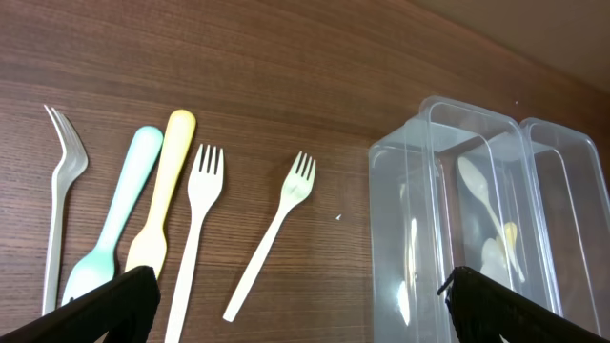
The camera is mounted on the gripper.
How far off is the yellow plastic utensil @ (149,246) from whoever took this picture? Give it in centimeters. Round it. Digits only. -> 23
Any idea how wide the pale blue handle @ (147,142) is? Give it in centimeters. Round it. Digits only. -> 2
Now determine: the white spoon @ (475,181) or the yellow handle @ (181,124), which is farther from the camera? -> white spoon
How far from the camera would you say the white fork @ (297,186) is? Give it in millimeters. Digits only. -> 289
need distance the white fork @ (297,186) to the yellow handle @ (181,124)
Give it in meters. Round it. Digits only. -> 0.12
